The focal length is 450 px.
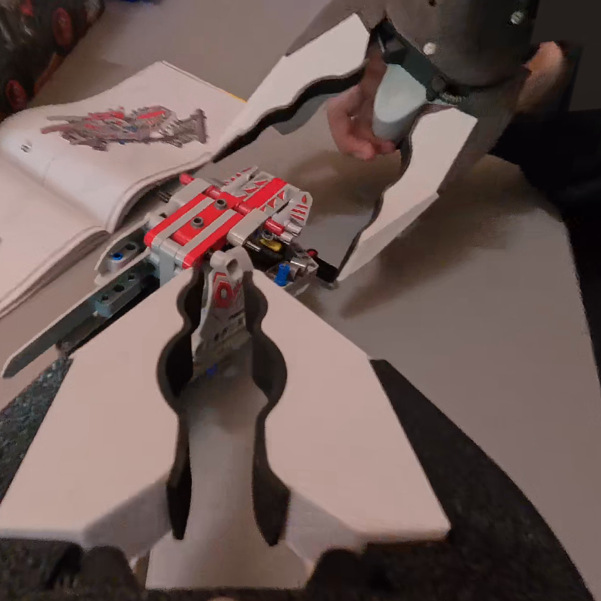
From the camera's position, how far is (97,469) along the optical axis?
0.066m

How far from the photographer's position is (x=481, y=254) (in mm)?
338

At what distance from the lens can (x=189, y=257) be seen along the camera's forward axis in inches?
6.74

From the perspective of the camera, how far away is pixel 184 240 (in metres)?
0.177

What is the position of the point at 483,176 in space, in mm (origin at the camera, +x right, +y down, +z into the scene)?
(140, -98, 394)

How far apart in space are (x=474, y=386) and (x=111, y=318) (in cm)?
20.3

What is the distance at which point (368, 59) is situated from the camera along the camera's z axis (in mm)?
273

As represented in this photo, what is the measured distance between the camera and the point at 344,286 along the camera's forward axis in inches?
11.73

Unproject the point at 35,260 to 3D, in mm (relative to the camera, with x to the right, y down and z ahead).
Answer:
(-166, -25, 255)

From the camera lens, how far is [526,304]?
12.49 inches

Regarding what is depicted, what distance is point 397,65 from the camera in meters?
0.265

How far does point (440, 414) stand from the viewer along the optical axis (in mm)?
88

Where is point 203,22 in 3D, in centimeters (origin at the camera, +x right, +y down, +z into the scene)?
(-10.7, -29.3, 47.9)
